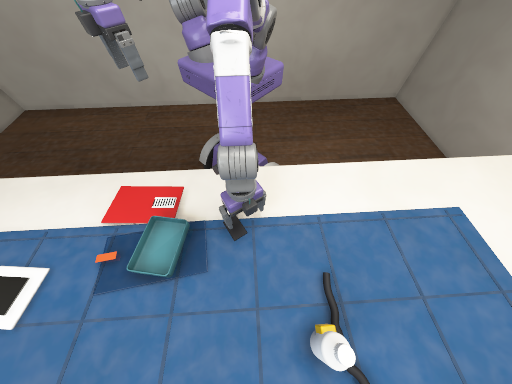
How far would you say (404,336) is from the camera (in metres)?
0.407

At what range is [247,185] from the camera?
379 millimetres

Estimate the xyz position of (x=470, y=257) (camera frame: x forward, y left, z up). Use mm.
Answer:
(499, -583, -178)

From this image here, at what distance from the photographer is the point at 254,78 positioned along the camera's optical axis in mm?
695

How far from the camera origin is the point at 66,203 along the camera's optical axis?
1.975ft

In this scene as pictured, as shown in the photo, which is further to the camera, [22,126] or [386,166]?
[22,126]

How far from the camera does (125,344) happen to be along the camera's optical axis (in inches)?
15.75

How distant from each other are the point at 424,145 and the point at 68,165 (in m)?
3.358

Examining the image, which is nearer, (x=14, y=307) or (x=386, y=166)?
(x=14, y=307)

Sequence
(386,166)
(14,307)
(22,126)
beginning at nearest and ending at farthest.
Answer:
(14,307) < (386,166) < (22,126)

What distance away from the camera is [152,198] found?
0.602m

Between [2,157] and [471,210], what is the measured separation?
3287 mm

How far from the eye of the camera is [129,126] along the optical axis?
6.448 ft

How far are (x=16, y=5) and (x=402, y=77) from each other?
3.586m

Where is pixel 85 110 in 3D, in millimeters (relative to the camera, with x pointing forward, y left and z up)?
(2125, 1973, 943)

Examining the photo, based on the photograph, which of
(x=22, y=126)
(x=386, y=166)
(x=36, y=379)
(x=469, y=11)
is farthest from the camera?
(x=22, y=126)

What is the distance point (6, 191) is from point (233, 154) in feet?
2.870

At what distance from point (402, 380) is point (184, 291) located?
0.497 m

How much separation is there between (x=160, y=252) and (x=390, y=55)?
265.0cm

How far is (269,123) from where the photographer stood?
198.9 cm

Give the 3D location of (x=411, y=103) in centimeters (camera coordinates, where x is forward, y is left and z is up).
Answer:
(204.4, -173.1, 98.5)

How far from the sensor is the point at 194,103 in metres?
2.182

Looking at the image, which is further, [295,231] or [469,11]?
[469,11]
